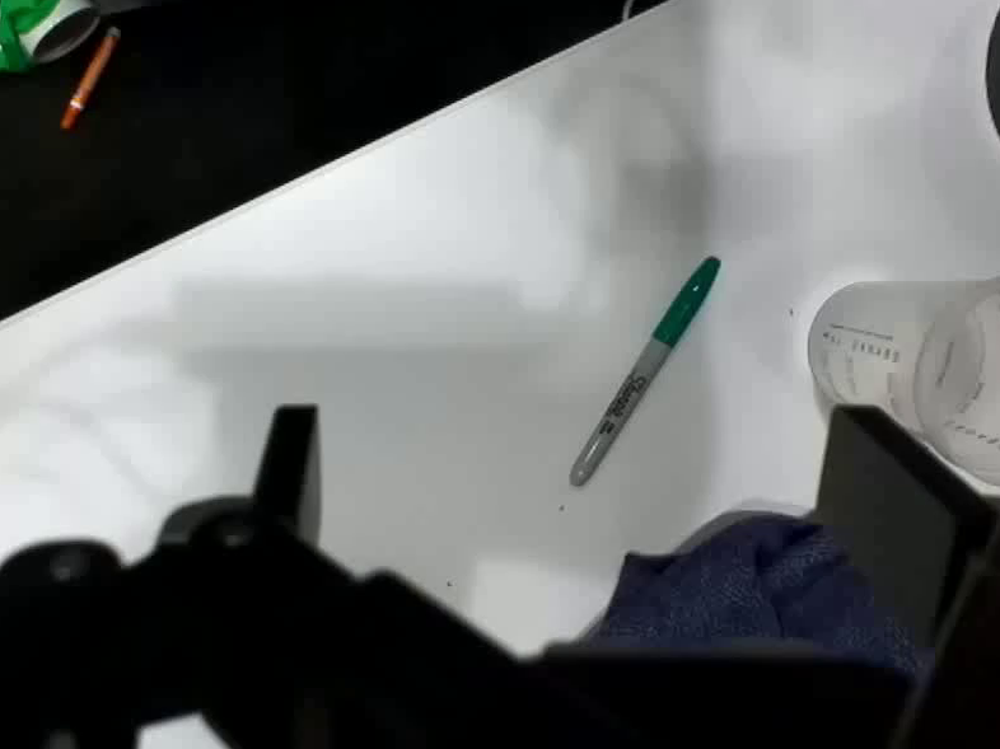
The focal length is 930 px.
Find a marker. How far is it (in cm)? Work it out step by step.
Pixel: (643, 377)
Edges: (571, 483), (716, 258)
Apparent size = √((716 - 571)² + (483 - 258)²) = 268 px
Real size ≈ 13.5 cm
Depth = focal length × real size / apparent size = 930 × 13.5 / 268 = 46.8 cm
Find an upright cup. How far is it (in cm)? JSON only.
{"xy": [968, 377], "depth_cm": 45.8}
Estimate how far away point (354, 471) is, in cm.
46.8
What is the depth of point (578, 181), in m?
0.464
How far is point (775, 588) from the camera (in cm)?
46.5
